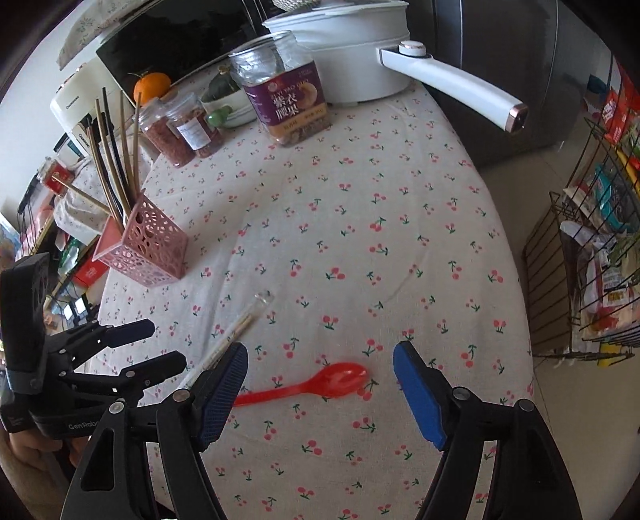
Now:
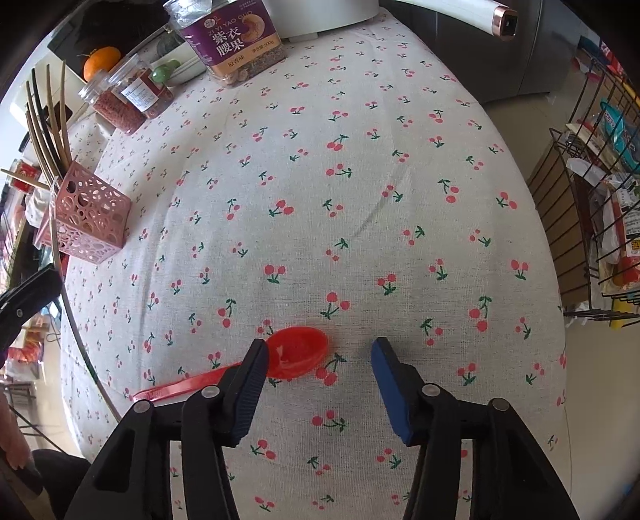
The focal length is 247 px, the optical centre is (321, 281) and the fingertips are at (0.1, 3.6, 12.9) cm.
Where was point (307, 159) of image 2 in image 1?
[354, 235]
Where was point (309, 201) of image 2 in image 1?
[356, 270]
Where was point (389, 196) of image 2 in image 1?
[413, 272]
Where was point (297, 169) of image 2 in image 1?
[346, 243]
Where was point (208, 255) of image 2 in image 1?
[274, 302]
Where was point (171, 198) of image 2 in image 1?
[234, 246]
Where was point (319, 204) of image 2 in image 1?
[364, 274]
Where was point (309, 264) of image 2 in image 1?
[355, 317]
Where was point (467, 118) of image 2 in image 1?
[475, 205]
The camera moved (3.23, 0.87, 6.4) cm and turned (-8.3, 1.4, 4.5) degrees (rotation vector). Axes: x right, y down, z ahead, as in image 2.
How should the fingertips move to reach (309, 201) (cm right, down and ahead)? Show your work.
In image 1: (356, 270)
Lens distortion: small
Corrected for the turn = (356, 270) rotated by (8.3, -1.4, -4.5) degrees = (348, 231)
Parallax in x = 348 − 309 = 39 px
Pixels from centre = 348 − 321 = 27 px
Depth = (focal length × move right − pixels from centre × move ahead) / parallax = (247 × 3.23 − 27 × 6.4) / 39 = (797.81 − 172.8) / 39 = 625.01 / 39 = 16.0 cm
Right of the camera ≈ -0.8 cm
Down from the camera ≈ -5.4 cm
Offset = (right, down, depth) − fingertips = (-0.8, -5.4, 16.0) − (0.1, 3.6, 12.9) = (-0.9, -9.0, 3.1) cm
Between the fingers? no
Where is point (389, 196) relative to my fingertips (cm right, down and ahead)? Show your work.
In image 1: (413, 272)
Lens distortion: too large to triangulate
Estimated depth ≈ 14.2 cm
Right of the camera ≈ 4.1 cm
Down from the camera ≈ -5.3 cm
Offset = (right, down, depth) − fingertips = (4.1, -5.3, 14.2) − (0.1, 3.6, 12.9) = (4.0, -8.9, 1.3) cm
Between the fingers? no
